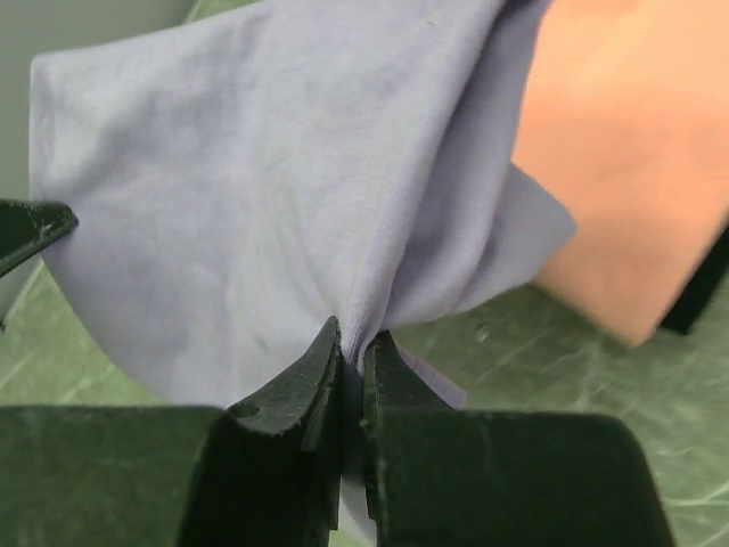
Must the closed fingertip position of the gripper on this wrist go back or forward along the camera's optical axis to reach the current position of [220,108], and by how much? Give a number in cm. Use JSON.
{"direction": "forward", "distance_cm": 5.1}

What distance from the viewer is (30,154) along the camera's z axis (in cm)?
23.8

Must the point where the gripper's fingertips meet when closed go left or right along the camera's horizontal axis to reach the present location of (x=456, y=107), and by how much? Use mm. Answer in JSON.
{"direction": "right", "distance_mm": 28}

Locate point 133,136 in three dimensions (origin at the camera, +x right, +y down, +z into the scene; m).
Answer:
(-0.117, -0.066, 0.217)

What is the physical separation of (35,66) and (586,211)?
31.5 centimetres

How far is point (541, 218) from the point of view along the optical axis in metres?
0.157

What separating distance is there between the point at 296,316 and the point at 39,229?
169 mm

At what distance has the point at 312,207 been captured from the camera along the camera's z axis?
5.73 inches

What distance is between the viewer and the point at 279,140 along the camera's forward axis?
0.552 ft

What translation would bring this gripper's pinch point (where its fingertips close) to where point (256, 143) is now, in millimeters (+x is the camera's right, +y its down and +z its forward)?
(-43, -72, 37)

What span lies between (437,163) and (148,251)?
0.181 metres

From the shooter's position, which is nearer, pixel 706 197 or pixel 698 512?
pixel 706 197

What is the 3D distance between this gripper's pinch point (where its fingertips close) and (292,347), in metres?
0.029

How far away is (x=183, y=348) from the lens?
0.842ft

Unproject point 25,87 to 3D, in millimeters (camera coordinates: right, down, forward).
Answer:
(-392, -207, 499)

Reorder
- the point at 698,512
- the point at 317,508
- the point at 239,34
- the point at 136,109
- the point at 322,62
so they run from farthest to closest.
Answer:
the point at 698,512 > the point at 136,109 > the point at 239,34 > the point at 322,62 > the point at 317,508

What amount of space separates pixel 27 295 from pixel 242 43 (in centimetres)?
55.5

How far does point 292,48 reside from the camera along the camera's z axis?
16.8 cm

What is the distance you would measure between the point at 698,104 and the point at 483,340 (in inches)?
8.87

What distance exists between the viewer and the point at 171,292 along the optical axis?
24.6 cm

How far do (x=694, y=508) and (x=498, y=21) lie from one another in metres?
0.374

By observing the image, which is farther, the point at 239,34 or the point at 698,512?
the point at 698,512

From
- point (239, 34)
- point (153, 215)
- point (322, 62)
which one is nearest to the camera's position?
point (322, 62)

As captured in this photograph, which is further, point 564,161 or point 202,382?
point 564,161

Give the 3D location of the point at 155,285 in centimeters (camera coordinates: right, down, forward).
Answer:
(-12.1, 0.8, 24.7)

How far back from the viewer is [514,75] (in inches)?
4.96

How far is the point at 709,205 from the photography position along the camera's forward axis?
0.239 meters
